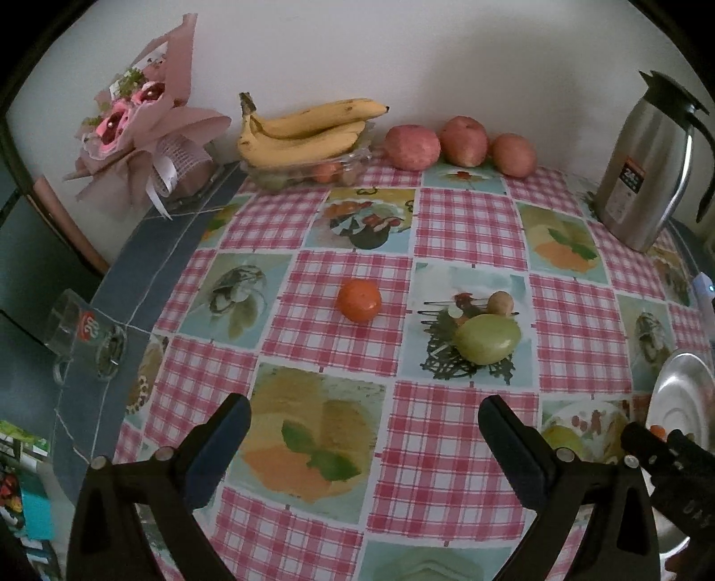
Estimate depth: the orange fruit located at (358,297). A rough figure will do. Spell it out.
nine inches
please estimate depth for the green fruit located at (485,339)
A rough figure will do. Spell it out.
seven inches
